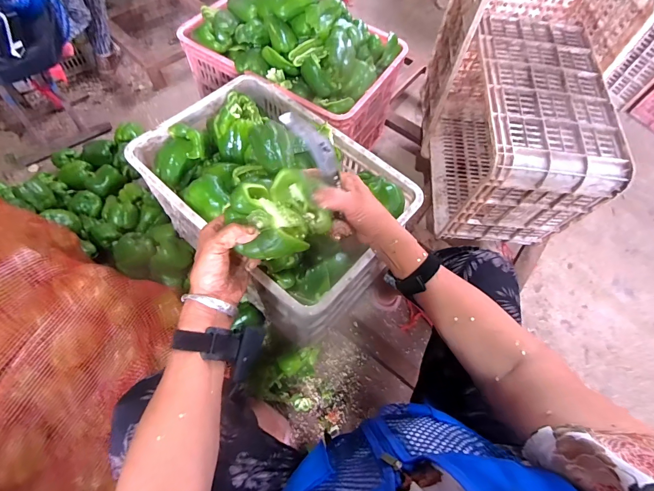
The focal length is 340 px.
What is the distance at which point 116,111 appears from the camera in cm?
132.5

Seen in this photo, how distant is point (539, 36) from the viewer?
827 millimetres

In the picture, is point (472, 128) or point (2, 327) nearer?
point (2, 327)

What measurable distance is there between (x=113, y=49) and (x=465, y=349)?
5.552 feet

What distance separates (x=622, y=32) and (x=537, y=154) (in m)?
0.354

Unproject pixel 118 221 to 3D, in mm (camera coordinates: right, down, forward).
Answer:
(-612, -69, 1010)

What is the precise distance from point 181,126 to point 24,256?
391 mm

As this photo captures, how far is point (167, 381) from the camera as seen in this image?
0.365 m

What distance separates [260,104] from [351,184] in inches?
20.16

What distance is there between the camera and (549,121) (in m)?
0.715

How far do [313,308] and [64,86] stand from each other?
1.446 meters

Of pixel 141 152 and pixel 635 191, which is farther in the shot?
pixel 635 191

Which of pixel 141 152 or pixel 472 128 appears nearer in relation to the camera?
pixel 141 152

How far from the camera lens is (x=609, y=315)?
956 millimetres

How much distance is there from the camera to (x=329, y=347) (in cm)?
93.3

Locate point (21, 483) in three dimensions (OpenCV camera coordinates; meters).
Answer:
(-0.555, 0.432, 0.624)

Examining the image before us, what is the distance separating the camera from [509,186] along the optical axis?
2.372 ft

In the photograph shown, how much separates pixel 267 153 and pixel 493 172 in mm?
453

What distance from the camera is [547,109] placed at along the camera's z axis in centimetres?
73.8

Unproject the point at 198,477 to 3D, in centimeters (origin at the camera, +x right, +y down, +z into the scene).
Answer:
(-12.7, 22.9, 33.9)

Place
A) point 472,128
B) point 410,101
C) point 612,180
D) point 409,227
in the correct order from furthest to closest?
point 410,101 > point 472,128 > point 409,227 > point 612,180

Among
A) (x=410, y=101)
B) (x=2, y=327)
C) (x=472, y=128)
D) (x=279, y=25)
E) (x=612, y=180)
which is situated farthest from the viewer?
(x=410, y=101)

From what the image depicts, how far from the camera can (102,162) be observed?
3.741ft
